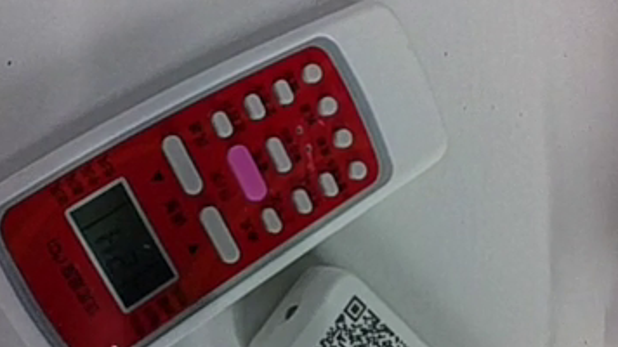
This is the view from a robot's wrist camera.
Is the red-faced remote skinnier than 1 inch? (yes/no)
no
Tell me which way the red-faced remote should move sideways to be centred in the frame.
right
